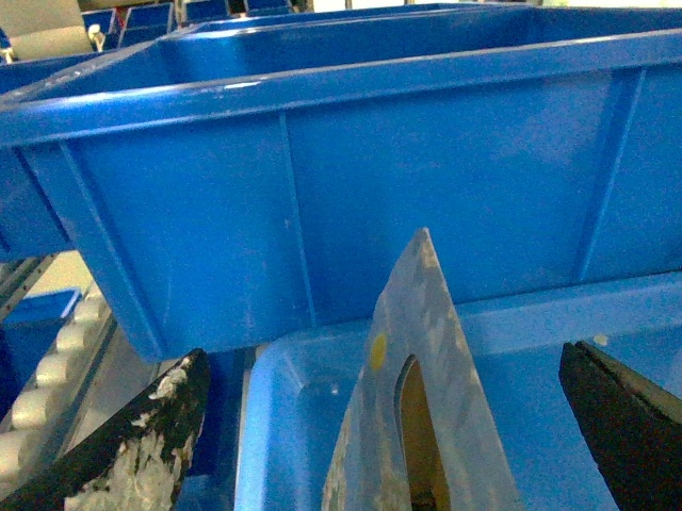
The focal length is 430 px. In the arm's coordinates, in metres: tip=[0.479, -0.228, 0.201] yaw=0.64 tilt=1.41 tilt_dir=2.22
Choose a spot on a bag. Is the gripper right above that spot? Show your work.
Bag: at (426, 363)
Where the gripper would land: (389, 465)
Gap right in the image ≈ 0.011 m
Gap up in the image ≈ 0.009 m
Image right, in the arm's axes = (cos(yaw), sin(yaw)) = (cos(0.64), sin(0.64)) = (0.802, 0.597)
Image up, in the arm's axes = (-sin(yaw), cos(yaw)) = (-0.597, 0.802)
Move = gap right × image right + gap up × image up = 0.011 × (0.802, 0.597) + 0.009 × (-0.597, 0.802) = (0.003, 0.014) m
Goal = tip + move = (0.479, -0.228) + (0.003, 0.014) = (0.482, -0.214) m
Length of the move = √(0.003² + 0.014²) = 0.014 m
Lined up (within 0.02 m)? 0.014 < 0.02, so yes
